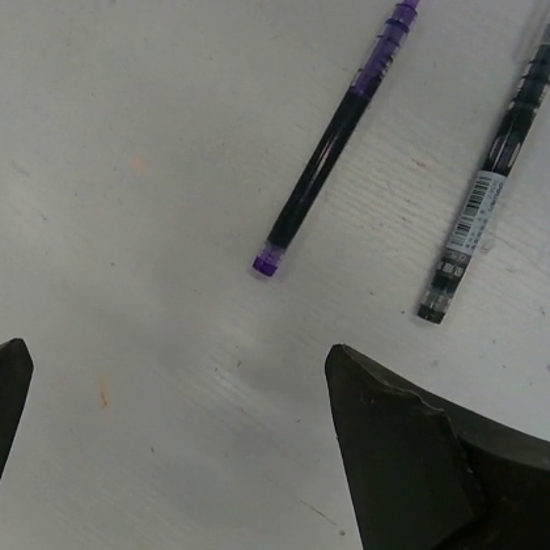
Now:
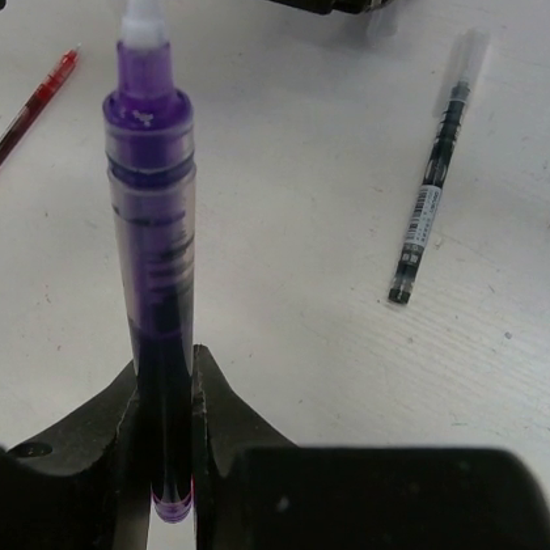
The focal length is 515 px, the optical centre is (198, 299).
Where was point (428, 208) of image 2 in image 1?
[488, 206]
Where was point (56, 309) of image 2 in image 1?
out of view
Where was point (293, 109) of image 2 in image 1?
[312, 21]
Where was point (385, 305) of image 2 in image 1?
[411, 319]
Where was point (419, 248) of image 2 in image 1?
[467, 257]
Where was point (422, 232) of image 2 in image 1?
[474, 237]
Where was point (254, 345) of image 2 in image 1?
[245, 352]
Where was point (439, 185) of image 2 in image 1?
[505, 173]
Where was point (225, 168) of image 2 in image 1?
[210, 105]
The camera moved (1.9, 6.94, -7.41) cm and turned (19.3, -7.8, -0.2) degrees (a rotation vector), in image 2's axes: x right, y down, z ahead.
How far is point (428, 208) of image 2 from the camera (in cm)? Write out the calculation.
In image 1: (488, 206)
Lens distortion: small
Without the rotation = (488, 206) rotated by (-19.3, 7.8, 0.2) degrees = (588, 382)
Disparity in y = 382 − 208 = 174 px
Pixels from centre = 382 − 299 = 83 px
Depth = (focal length × move down − pixels from centre × move ahead) / disparity = (515 × 6.94 − 83 × (-7.41)) / 174 = (3574.1 − (-615.03)) / 174 = 4189.13 / 174 = 24.1 cm
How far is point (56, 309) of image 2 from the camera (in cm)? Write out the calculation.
In image 1: out of view, so can't triangulate
Depth by eye ≈ 32.1 cm
